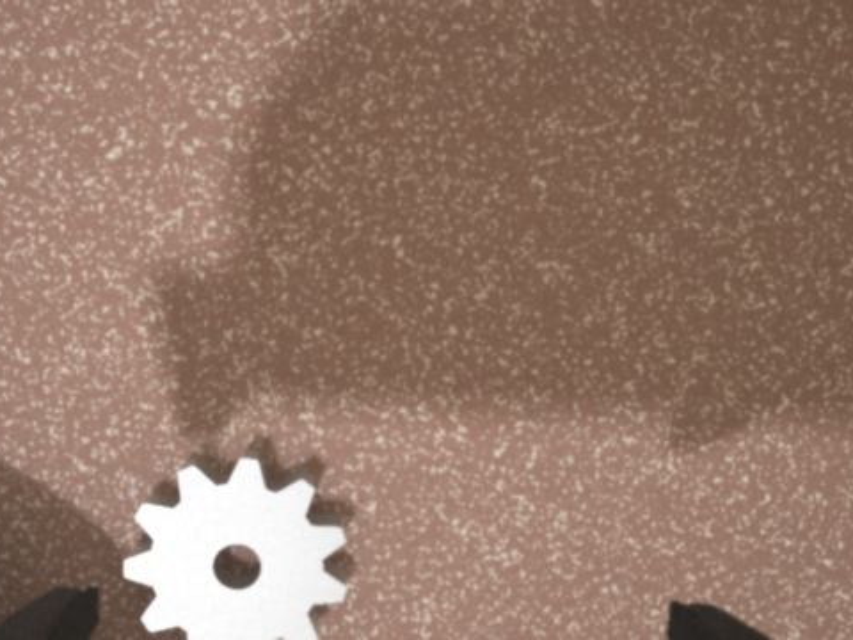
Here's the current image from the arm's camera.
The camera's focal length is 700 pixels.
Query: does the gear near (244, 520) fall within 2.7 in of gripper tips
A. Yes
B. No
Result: A.
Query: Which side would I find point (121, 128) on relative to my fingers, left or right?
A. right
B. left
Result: B.
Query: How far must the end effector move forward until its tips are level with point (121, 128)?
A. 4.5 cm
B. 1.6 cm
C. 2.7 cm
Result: A.
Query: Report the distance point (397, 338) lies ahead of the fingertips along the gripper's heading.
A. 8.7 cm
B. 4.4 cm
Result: B.
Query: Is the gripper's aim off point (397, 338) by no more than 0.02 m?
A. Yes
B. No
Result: B.
